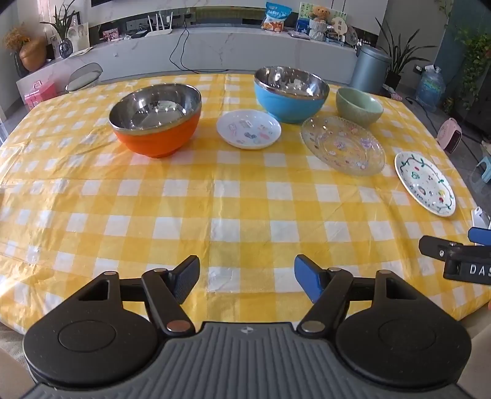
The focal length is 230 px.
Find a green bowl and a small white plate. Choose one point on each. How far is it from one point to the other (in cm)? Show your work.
Green bowl: at (348, 104), depth ≈ 34.3 cm
Small white plate: at (246, 129), depth ≈ 34.3 cm
Offset in the image plane ≈ 18.8 cm
Depth offset = 34.3 - 34.3 = 0.0 cm
Straight-line distance = sqrt(offset in the image plane^2 + depth offset^2) = sqrt(18.8^2 + 0.0^2) = 18.8 cm
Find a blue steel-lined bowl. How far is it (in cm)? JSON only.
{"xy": [292, 94], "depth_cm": 29.9}
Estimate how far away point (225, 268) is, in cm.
21.5
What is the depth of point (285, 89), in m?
0.365
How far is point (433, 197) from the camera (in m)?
0.291
